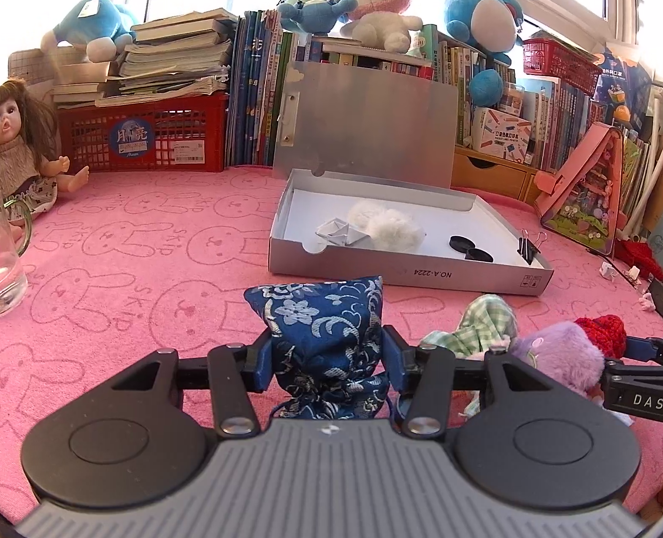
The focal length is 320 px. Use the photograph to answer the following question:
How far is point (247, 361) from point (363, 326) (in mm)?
56

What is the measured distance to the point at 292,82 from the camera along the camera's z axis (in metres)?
0.47

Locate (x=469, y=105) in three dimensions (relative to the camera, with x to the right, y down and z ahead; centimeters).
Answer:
(28.7, -33.9, 54.8)

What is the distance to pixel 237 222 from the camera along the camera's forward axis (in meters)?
0.35

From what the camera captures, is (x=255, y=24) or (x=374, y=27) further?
(x=374, y=27)

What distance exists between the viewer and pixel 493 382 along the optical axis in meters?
0.08

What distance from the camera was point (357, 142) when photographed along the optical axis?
50.8 centimetres

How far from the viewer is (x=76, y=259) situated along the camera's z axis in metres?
0.25

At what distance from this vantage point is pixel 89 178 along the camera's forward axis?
1.461 feet

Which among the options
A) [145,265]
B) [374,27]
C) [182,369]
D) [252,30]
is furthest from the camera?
[374,27]

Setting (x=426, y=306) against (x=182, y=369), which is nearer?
(x=182, y=369)

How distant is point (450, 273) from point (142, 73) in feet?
1.86

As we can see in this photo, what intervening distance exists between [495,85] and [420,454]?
645 millimetres

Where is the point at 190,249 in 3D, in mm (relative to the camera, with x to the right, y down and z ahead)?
(-139, -18, 289)

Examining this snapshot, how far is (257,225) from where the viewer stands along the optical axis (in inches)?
13.83

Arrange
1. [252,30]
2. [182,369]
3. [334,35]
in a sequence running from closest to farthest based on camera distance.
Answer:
1. [182,369]
2. [252,30]
3. [334,35]

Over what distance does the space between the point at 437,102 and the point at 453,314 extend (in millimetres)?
416

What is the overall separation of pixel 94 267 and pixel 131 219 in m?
0.11

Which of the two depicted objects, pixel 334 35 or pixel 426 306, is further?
pixel 334 35

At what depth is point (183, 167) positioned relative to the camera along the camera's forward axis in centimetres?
50.2

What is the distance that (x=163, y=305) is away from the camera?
220 millimetres

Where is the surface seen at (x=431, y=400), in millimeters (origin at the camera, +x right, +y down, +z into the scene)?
(25, 33, 71)

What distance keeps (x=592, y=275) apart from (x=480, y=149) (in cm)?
33.0
